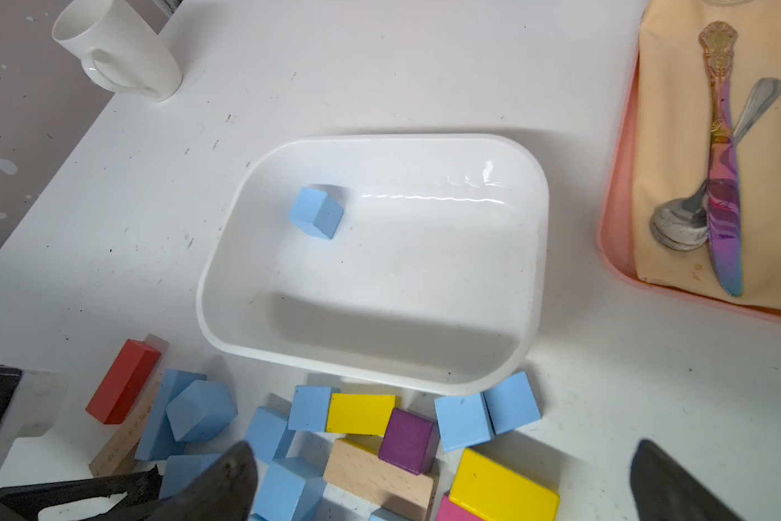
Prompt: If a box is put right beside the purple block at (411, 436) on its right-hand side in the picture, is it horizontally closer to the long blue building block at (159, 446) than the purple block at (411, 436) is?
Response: no

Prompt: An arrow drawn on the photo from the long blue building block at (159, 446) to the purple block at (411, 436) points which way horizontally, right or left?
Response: right

